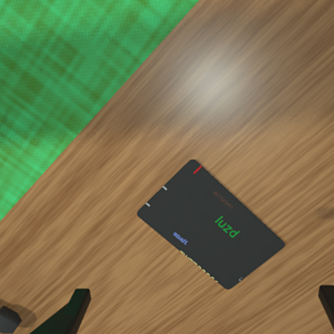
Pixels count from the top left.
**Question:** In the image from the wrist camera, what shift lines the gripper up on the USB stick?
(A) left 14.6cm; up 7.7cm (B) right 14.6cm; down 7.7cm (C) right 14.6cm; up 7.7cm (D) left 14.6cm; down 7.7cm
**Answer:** (D) left 14.6cm; down 7.7cm

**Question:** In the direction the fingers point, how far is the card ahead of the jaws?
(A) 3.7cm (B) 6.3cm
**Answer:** (B) 6.3cm

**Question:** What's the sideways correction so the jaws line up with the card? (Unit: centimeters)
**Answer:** right 0.5cm

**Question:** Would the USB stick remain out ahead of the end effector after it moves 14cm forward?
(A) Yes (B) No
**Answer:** (B) No

